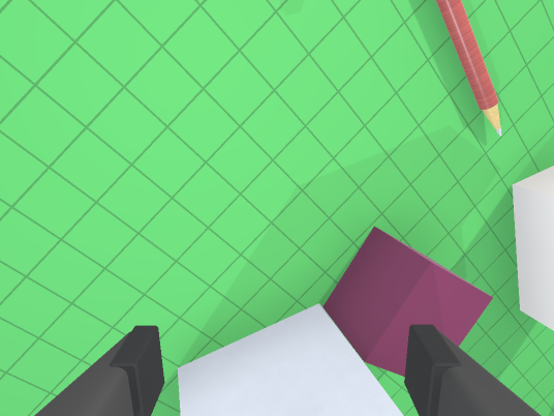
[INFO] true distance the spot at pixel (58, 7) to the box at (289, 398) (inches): 8.2
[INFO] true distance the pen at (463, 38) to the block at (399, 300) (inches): 5.8
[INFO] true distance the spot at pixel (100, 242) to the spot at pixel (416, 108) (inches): 7.6
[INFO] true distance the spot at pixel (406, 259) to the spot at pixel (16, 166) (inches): 7.9
